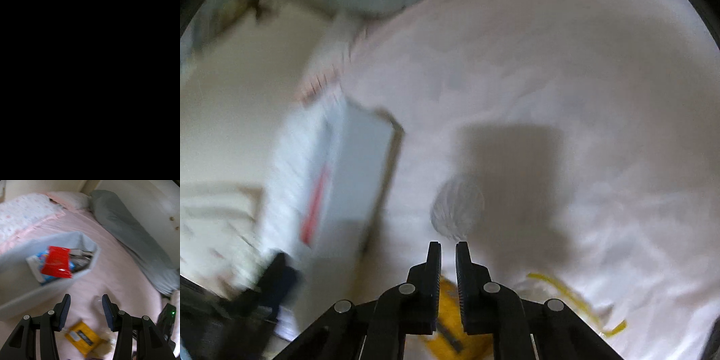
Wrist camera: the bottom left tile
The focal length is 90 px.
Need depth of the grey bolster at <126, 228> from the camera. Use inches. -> The z-distance from the camera to the grey bolster at <126, 228> is 21.3 in.
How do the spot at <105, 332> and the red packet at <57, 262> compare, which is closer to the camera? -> Of the spot at <105, 332> and the red packet at <57, 262>, the shallower in depth is the red packet at <57, 262>.
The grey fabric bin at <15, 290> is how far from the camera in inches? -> The distance from the camera to the grey fabric bin at <15, 290> is 6.2 in.
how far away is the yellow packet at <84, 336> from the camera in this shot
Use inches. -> The range from the camera to the yellow packet at <84, 336> is 6.7 in.
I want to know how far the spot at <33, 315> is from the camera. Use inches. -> The range from the camera to the spot at <33, 315> is 6.3 in.
